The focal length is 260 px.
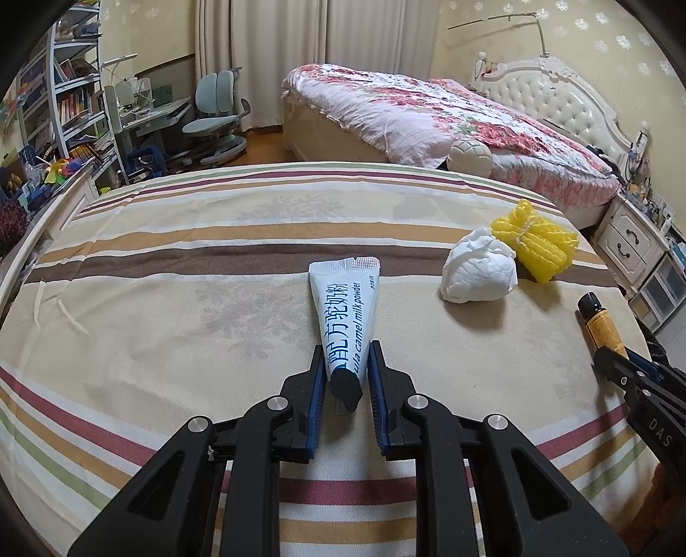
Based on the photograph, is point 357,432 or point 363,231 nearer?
point 357,432

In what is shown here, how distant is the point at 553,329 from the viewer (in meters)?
0.146

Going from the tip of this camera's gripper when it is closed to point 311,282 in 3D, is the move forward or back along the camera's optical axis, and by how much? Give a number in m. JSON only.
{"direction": "forward", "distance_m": 0.022}

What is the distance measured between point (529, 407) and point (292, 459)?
12.9 cm

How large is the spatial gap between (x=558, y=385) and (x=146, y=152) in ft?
6.804

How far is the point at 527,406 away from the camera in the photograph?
11.1 centimetres

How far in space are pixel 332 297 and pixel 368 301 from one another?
0.057 feet

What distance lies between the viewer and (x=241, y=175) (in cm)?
27.3

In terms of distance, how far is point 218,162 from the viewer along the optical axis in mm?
1735

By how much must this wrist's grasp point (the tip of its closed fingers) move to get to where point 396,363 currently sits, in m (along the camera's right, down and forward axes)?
(0.026, 0.004, 0.000)

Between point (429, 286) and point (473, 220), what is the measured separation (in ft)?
0.366

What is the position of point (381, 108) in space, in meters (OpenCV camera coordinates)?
(0.097, -0.493, 0.597)

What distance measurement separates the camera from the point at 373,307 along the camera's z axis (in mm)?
126

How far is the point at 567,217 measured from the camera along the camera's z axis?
0.829 metres

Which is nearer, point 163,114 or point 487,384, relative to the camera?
point 487,384

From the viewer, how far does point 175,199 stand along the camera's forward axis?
0.239 metres

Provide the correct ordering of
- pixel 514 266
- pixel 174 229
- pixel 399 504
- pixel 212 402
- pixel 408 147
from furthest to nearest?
pixel 408 147, pixel 174 229, pixel 514 266, pixel 212 402, pixel 399 504

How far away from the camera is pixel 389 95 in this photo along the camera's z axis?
70.5 cm

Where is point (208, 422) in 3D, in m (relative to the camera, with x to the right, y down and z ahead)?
(-0.042, 0.041, 0.064)

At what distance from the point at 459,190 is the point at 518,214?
0.118 meters

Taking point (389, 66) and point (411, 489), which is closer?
point (411, 489)

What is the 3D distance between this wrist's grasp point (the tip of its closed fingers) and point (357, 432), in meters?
0.040

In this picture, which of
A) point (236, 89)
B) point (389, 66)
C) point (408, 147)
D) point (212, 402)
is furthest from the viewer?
point (389, 66)

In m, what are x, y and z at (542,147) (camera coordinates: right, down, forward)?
(0.682, -0.491, 0.625)

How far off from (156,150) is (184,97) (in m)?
0.983

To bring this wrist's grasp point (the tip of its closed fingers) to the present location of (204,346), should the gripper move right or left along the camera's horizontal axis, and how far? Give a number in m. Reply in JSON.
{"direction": "left", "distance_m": 0.079}

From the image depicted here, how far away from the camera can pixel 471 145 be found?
0.392 m
